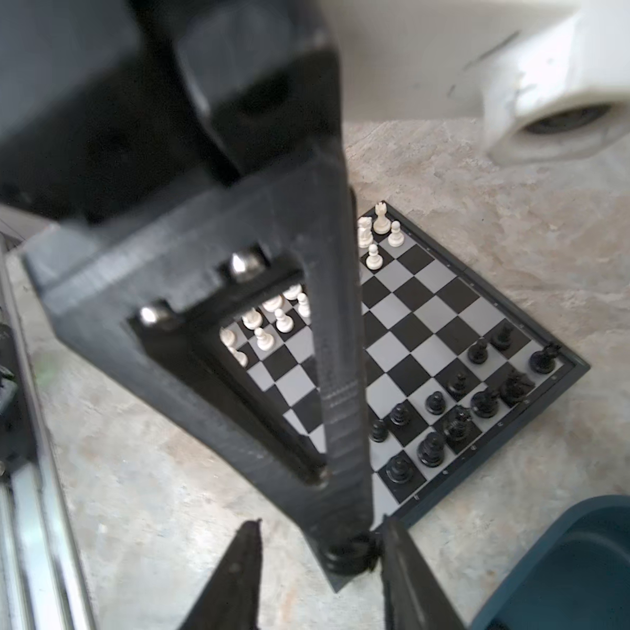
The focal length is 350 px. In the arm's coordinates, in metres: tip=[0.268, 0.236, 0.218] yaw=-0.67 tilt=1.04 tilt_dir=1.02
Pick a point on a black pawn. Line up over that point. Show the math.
Black pawn: pixel (430, 447)
Going straight down, the gripper lands at: (315, 542)
Error right in the image ≈ 0.054 m
Error up in the image ≈ 0.069 m
Image right, in the arm's axes = (cos(yaw), sin(yaw)) = (cos(-0.67), sin(-0.67)) = (0.784, -0.621)
Image up, in the arm's axes = (-sin(yaw), cos(yaw)) = (0.621, 0.784)
Move = error right * image right + error up * image up = 0.054 * (0.784, -0.621) + 0.069 * (0.621, 0.784) = (0.085, 0.021) m
New position = tip + move = (0.268, 0.236) + (0.085, 0.021) = (0.353, 0.257) m
Distance to move = sqrt(0.085^2 + 0.021^2) = 0.088 m
Lined up before the move (within 0.02 m)? 0.088 >= 0.02, so no
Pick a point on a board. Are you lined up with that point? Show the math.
Board: pixel (430, 305)
Going straight down, the gripper lands at: (315, 542)
Error right in the image ≈ 0.073 m
Error up in the image ≈ 0.191 m
Image right, in the arm's axes = (cos(yaw), sin(yaw)) = (cos(-0.67), sin(-0.67)) = (0.784, -0.621)
Image up, in the arm's axes = (-sin(yaw), cos(yaw)) = (0.621, 0.784)
Move = error right * image right + error up * image up = 0.073 * (0.784, -0.621) + 0.191 * (0.621, 0.784) = (0.176, 0.104) m
New position = tip + move = (0.268, 0.236) + (0.176, 0.104) = (0.444, 0.340) m
Distance to move = sqrt(0.176^2 + 0.104^2) = 0.204 m
Lined up (within 0.02 m)? 0.204 >= 0.02, so no
